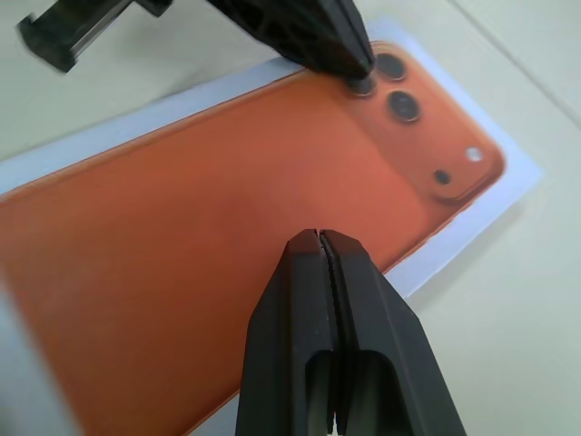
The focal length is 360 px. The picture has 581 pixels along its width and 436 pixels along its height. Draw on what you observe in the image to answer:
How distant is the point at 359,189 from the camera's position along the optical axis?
11.9 cm

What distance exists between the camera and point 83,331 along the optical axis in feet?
0.27

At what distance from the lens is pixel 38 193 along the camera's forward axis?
95mm

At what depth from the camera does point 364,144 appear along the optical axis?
0.416ft

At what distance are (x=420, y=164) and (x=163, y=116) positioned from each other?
0.09 meters

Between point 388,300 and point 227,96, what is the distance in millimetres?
89

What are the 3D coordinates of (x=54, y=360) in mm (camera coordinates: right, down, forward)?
(-51, 32, 79)

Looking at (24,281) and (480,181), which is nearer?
(24,281)

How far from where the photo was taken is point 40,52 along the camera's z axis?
0.322ft

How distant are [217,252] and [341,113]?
69 millimetres

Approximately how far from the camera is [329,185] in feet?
0.38

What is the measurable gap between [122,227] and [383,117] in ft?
0.32

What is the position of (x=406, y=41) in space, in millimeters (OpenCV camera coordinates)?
(53, -78, 157)

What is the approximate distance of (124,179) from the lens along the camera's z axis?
0.332ft

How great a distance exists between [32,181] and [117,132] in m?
0.03

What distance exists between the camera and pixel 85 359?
7.9cm

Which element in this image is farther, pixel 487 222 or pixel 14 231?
pixel 487 222

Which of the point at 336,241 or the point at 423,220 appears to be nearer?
the point at 336,241

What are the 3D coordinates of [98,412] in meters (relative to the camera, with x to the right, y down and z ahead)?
(-0.040, 0.042, 0.076)

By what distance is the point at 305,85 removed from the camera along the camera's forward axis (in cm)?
13.0

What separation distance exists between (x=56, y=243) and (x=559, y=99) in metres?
0.26

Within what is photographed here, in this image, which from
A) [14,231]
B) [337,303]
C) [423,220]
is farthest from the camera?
[423,220]

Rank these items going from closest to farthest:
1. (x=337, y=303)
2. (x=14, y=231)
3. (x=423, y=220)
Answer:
(x=337, y=303), (x=14, y=231), (x=423, y=220)
